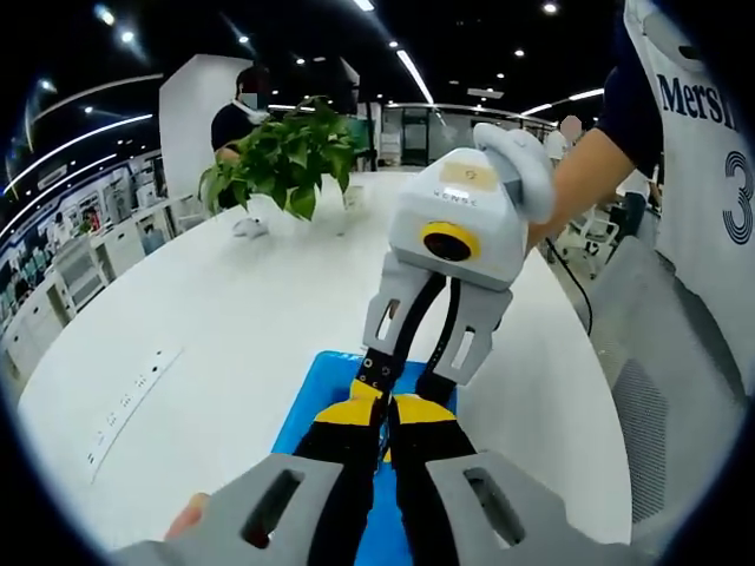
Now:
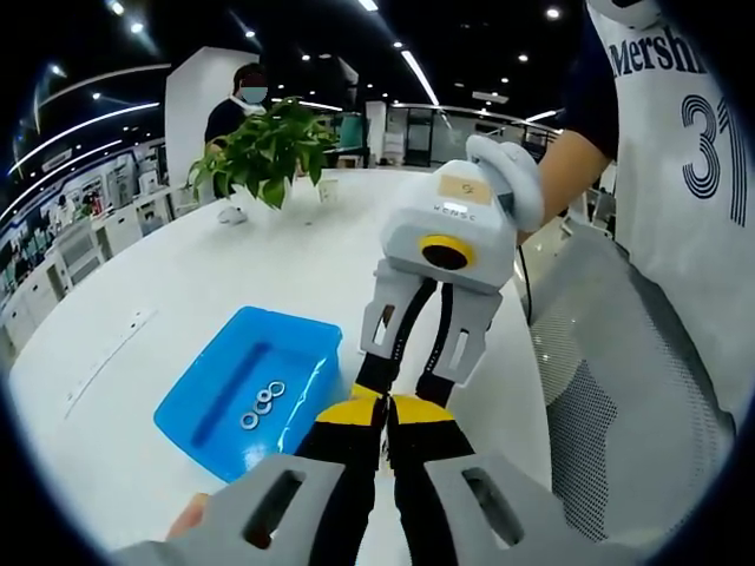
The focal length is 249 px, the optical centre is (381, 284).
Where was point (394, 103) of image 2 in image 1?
[389, 103]
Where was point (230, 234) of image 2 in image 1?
[249, 249]
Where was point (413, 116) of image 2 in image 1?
[408, 115]
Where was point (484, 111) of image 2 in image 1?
[479, 107]
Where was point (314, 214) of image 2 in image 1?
[342, 223]
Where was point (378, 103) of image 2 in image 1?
[372, 104]
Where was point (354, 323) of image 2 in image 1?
hidden
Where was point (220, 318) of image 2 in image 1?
[271, 357]
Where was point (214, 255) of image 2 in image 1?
[238, 275]
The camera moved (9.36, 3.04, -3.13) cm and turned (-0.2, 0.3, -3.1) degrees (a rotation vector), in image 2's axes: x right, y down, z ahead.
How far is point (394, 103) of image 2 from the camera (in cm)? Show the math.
In image 1: (389, 103)
Lens distortion: too large to triangulate
Depth: about 518.0 cm
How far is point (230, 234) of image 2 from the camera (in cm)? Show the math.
In image 1: (249, 249)
Lens distortion: too large to triangulate
Depth: about 57.5 cm
